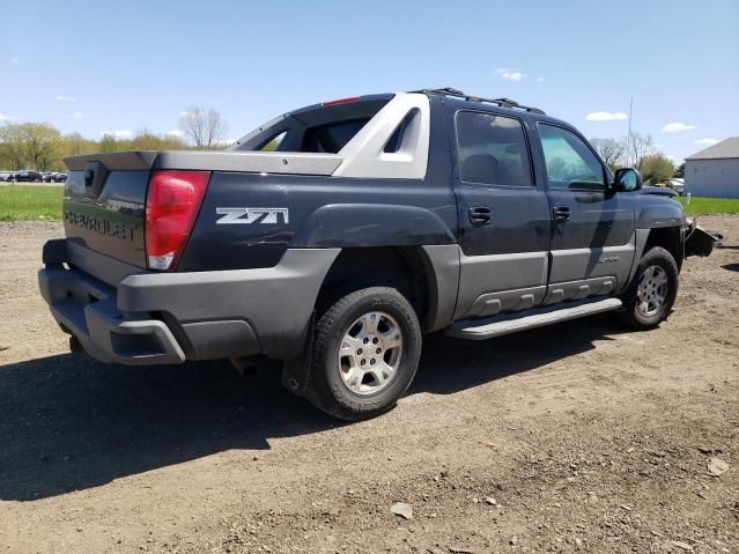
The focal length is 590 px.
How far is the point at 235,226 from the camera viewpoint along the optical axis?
9.95 ft

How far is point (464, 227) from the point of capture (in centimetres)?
401

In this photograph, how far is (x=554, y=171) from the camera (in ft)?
16.0

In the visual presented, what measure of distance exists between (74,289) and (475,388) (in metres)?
2.86

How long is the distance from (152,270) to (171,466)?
1066 mm

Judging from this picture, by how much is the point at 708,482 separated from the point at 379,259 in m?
2.21

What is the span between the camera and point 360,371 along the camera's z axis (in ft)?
12.0

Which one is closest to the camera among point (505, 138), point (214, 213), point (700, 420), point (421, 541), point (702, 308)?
point (421, 541)

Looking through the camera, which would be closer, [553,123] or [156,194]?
[156,194]

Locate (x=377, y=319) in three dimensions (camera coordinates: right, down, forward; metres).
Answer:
(0.05, 0.27, 3.69)

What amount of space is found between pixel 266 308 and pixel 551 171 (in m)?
2.84

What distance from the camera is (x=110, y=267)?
11.3 ft

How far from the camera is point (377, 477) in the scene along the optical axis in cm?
306

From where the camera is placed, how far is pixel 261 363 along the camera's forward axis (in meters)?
4.72

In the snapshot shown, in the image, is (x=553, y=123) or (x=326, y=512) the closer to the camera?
(x=326, y=512)

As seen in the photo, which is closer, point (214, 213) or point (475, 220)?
point (214, 213)

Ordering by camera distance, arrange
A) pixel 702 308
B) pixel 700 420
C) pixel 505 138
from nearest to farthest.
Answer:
pixel 700 420
pixel 505 138
pixel 702 308

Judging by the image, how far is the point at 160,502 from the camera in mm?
2797

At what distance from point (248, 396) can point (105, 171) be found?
5.71 feet

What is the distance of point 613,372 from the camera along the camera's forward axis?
476cm

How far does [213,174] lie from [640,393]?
3.33 metres

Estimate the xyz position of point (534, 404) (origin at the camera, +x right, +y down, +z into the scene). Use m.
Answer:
(1.14, 0.88, 4.09)

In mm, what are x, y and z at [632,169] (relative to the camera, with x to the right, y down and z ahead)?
(2375, -973, 5344)
